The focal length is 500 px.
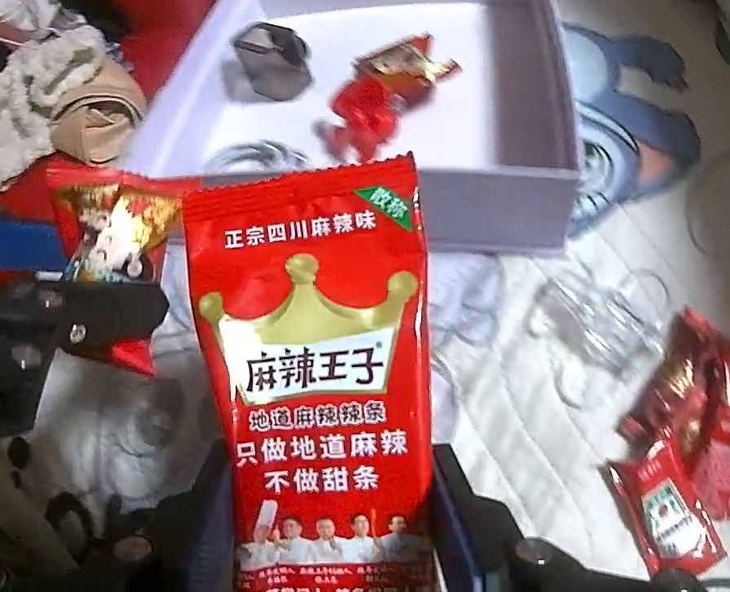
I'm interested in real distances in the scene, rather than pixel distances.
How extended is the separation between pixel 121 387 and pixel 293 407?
17.5cm

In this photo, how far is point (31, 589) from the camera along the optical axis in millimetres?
58

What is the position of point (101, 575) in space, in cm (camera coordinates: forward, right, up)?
(6.4, -4.2, -4.6)

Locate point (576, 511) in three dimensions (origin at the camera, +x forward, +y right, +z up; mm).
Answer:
(177, 87, -87)

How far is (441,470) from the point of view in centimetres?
10.2

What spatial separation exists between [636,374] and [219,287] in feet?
0.603

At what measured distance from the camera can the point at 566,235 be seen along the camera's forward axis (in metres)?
0.223

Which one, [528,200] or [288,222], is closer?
[288,222]

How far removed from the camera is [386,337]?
0.104 metres

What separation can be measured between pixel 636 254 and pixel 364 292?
0.186m

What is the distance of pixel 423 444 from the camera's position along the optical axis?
10.1 cm

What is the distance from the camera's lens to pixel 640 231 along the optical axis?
0.233m

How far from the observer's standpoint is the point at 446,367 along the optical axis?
22.8cm

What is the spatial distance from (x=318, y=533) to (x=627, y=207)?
23.0cm

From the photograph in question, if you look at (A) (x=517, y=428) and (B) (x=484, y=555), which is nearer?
(B) (x=484, y=555)

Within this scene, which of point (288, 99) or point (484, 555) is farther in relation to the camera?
point (288, 99)

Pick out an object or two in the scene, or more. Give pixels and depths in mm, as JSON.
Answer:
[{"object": "crown-printed spicy snack bag", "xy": [321, 395], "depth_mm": 103}]

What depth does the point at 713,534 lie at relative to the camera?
15.5 cm
